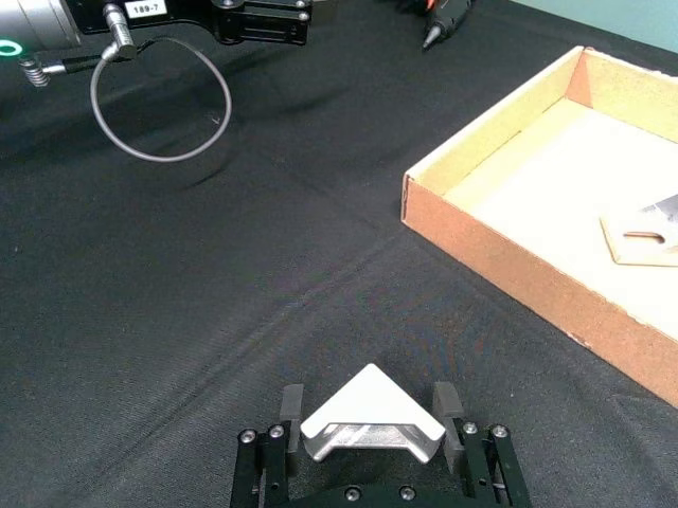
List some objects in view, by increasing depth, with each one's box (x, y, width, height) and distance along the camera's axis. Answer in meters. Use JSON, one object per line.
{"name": "metal part", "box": [492, 425, 16, 13], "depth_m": 0.118}
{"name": "metal part", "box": [239, 430, 17, 13], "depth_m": 0.119}
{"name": "metal part", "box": [463, 422, 15, 13], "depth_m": 0.122}
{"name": "metal part", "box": [301, 364, 144, 100], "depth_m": 0.130}
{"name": "metal part", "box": [103, 3, 34, 56], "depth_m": 0.220}
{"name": "metal part", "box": [19, 56, 31, 32], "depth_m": 0.262}
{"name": "metal part", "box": [42, 60, 25, 15], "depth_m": 0.267}
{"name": "brown cardboard box", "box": [403, 48, 275, 358], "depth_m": 0.273}

